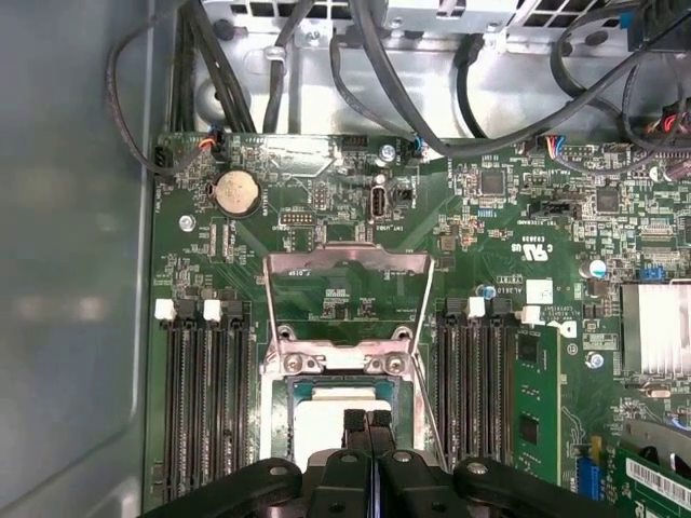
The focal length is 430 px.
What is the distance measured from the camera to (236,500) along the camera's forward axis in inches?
3.65

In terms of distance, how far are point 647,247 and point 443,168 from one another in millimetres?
109

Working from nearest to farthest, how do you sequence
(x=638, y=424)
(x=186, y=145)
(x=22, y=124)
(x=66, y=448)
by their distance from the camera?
(x=22, y=124), (x=66, y=448), (x=638, y=424), (x=186, y=145)

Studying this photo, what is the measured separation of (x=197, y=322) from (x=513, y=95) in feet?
0.645

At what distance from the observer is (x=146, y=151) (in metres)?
0.194

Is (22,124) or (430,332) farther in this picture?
(430,332)

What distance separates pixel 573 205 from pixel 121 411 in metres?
0.226

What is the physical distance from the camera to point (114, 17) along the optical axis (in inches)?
6.59

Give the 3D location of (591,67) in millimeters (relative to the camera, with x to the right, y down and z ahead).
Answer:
(135, -107, 230)

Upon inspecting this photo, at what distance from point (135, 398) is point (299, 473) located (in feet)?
0.380

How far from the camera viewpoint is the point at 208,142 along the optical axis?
7.24 inches

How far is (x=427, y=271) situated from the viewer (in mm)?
198

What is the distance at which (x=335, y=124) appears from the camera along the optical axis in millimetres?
221

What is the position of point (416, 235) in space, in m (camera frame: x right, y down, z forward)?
(0.035, -0.013, 0.205)

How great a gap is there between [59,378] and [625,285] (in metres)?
0.238

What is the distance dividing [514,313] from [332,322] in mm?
83

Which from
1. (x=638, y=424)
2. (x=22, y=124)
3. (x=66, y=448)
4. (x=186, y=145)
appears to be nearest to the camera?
(x=22, y=124)

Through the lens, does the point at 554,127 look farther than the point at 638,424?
Yes

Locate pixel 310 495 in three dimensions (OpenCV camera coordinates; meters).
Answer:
(-0.008, 0.056, 0.102)

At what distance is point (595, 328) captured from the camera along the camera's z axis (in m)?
0.206

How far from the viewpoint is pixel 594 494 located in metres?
0.190

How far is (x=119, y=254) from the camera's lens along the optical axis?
6.83 inches
